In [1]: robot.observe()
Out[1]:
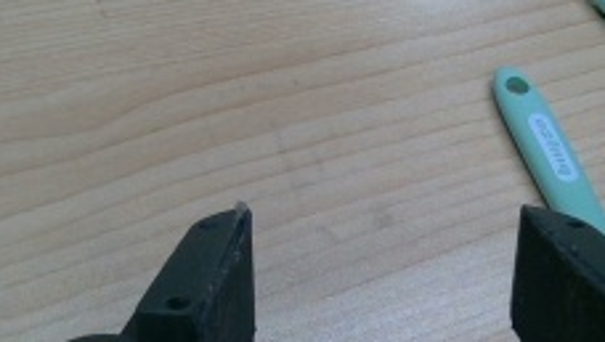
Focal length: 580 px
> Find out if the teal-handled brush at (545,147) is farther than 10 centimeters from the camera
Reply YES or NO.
YES
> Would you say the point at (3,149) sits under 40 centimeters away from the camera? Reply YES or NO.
YES
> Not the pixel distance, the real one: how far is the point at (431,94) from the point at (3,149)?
~12.6 centimeters
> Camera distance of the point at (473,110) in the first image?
It's roughly 18.0 centimeters from the lens.
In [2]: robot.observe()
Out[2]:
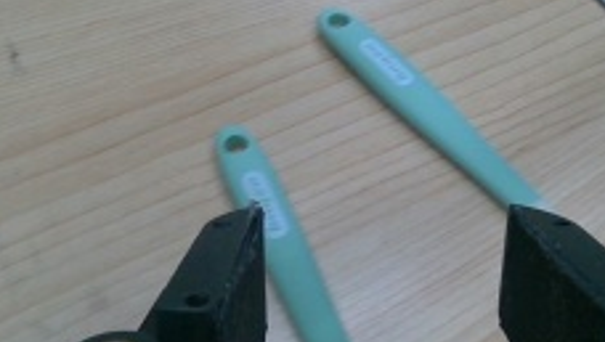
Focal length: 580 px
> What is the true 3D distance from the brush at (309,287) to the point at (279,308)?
About 1.1 centimeters apart.
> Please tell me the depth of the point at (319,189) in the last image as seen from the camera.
It's about 18.4 centimeters away.
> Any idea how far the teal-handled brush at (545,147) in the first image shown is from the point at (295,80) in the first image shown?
I get 7.7 centimeters.
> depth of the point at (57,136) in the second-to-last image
Roughly 16.6 centimeters.
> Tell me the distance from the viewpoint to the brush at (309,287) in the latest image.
I'd say 16.0 centimeters.
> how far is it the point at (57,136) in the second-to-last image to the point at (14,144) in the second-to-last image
roughly 1.1 centimeters
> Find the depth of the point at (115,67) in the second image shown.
It's roughly 20.7 centimeters from the lens.
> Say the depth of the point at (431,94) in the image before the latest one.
Maybe 18.2 centimeters.
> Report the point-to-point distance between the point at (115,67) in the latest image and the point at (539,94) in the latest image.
Approximately 15.2 centimeters.
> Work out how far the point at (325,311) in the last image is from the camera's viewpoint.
Maybe 15.6 centimeters.
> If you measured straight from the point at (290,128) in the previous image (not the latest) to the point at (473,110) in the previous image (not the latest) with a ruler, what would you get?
The distance is about 5.8 centimeters.
